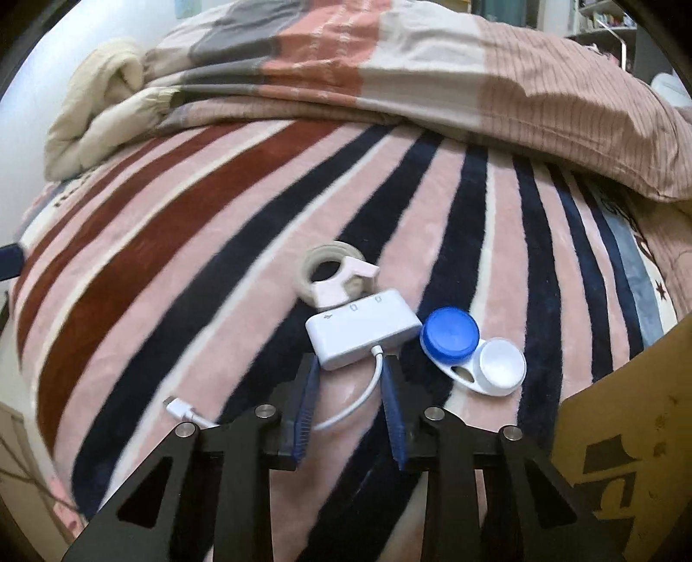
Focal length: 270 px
[request] Find the depth of point (539, 240). Answer in a sentence.
[reply] Relative to the camera, point (539, 240) sits at a depth of 187 millimetres.
[request] Find the depth of point (355, 166). Answer in a sentence.
[reply] Relative to the camera, point (355, 166) sits at a depth of 243 millimetres.
[request] Find the depth of point (465, 91). Answer in a sentence.
[reply] Relative to the camera, point (465, 91) sits at a depth of 233 millimetres.
[request] Find the depth of point (338, 451). Answer in a sentence.
[reply] Relative to the camera, point (338, 451) sits at a depth of 105 millimetres.
